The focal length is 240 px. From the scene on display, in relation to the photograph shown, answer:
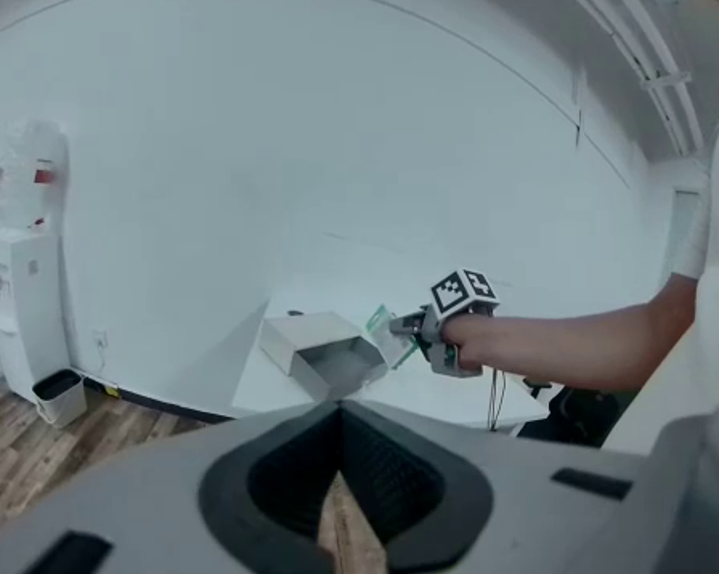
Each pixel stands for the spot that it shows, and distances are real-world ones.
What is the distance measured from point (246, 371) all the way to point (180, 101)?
3.233 ft

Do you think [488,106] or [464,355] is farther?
[488,106]

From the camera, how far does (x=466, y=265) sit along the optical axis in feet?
3.482

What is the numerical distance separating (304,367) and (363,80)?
1003 millimetres

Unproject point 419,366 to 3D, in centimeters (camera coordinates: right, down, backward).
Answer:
(18.8, 24.4, -72.5)

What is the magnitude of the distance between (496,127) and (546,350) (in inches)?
43.44

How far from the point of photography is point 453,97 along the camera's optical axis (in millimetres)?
843

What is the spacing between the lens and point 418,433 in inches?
3.22

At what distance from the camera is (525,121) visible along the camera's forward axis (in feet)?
3.082

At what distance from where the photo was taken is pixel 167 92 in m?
0.595

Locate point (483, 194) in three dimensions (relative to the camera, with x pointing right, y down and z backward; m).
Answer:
(0.556, -0.405, -0.989)

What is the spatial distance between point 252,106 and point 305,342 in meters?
0.841

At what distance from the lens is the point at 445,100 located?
84.1 cm

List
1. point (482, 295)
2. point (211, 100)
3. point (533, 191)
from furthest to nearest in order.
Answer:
1. point (533, 191)
2. point (211, 100)
3. point (482, 295)

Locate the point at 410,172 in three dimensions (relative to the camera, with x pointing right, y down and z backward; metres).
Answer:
(0.204, -0.448, -0.895)

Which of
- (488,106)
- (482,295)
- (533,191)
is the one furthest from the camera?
(533,191)

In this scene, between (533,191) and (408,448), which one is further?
(533,191)

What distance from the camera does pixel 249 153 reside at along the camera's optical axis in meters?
0.747

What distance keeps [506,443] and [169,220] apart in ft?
3.475

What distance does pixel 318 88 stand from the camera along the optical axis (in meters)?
0.735

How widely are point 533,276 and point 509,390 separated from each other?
75.7cm

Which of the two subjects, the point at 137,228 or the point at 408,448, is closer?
the point at 408,448

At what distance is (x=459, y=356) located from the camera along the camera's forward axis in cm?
34.7
